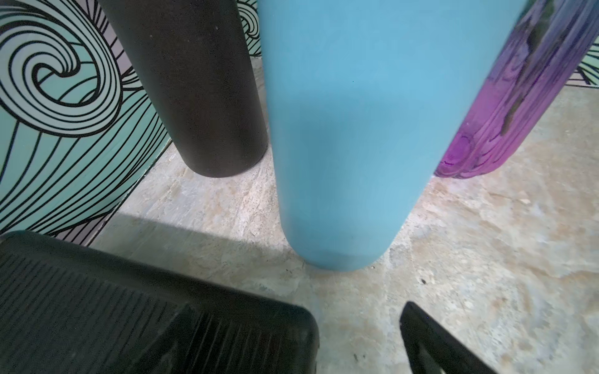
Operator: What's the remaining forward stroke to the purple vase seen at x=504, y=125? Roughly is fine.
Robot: 12 cm.
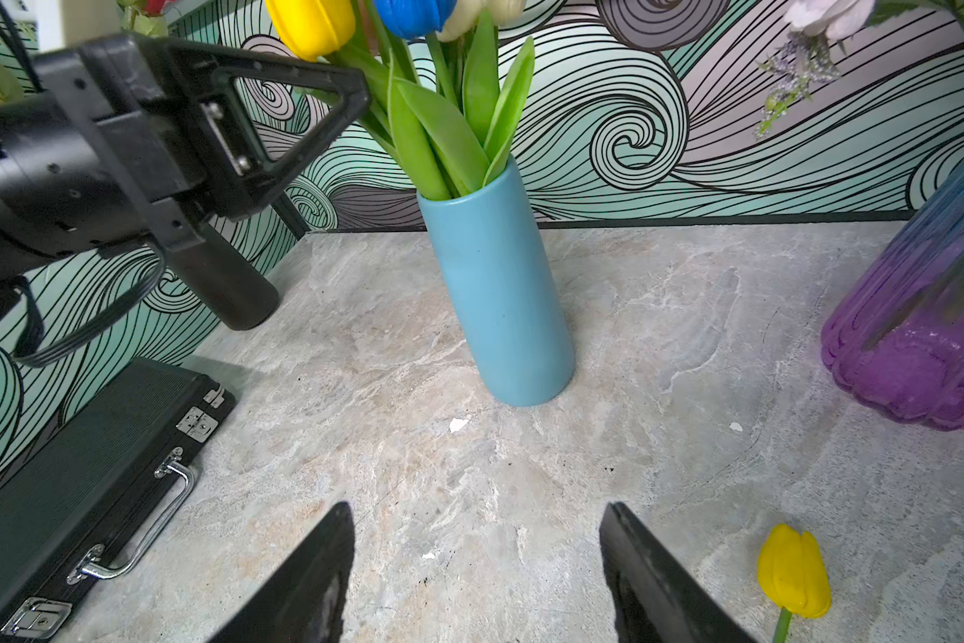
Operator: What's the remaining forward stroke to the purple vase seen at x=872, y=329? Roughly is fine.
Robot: 17 cm.
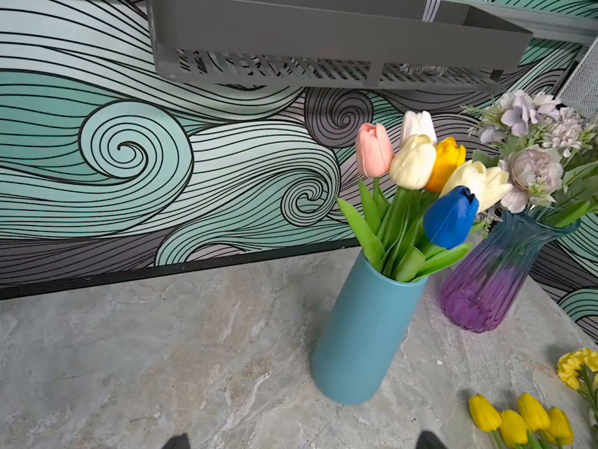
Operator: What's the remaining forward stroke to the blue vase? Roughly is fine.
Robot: 22 cm.
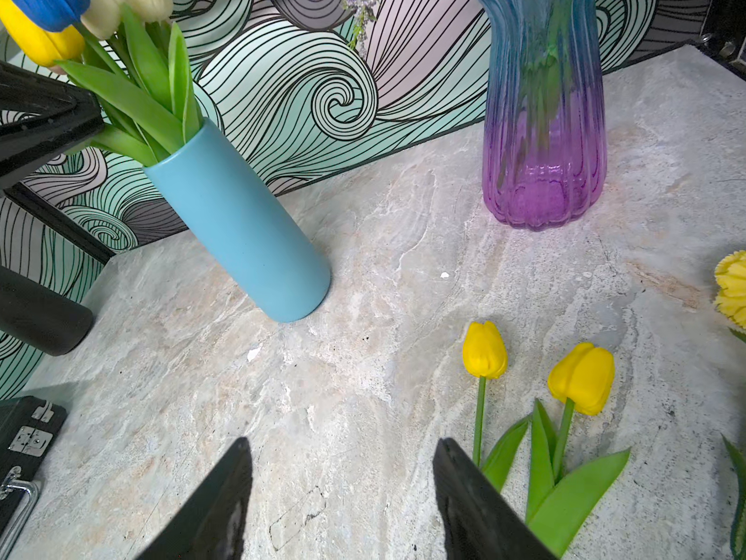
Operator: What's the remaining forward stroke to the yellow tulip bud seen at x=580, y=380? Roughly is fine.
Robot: 10 cm.
